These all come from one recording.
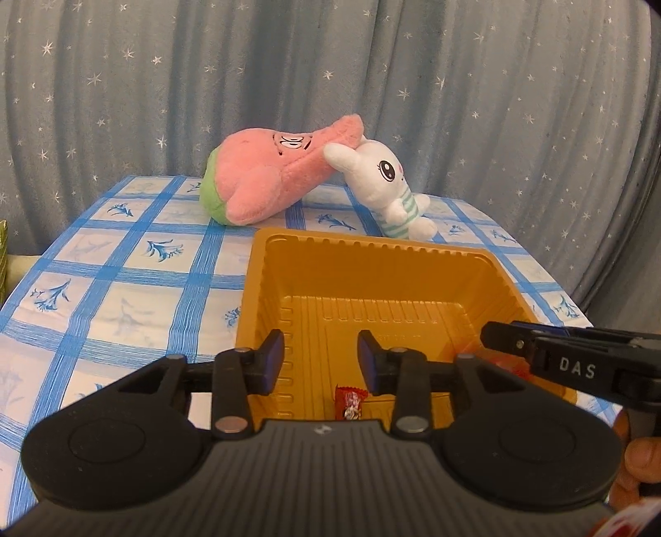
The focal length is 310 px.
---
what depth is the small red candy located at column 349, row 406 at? The small red candy located at column 349, row 406 sits about 0.210 meters away.
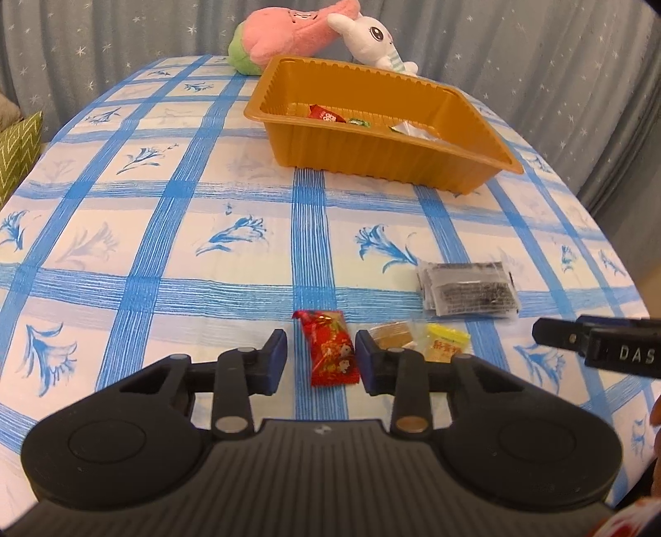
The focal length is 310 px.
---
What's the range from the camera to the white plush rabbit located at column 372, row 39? It's 0.396 meters away.
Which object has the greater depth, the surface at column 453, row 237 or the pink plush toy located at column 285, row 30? The pink plush toy located at column 285, row 30, I'd say.
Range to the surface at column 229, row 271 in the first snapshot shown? Around 0.341 meters.
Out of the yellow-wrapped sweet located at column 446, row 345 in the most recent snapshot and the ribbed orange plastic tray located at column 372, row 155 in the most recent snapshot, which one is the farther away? Probably the ribbed orange plastic tray.
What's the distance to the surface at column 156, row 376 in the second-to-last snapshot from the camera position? The depth is 0.082 meters.
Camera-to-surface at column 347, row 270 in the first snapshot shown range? That's 0.312 meters.
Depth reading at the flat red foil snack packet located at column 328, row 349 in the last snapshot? Maybe 0.154 meters.
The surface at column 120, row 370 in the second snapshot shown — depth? Depth: 0.140 meters.
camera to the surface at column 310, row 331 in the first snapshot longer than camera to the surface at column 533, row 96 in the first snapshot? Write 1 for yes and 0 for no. 0
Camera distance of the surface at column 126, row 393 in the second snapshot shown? I'd estimate 0.062 meters.
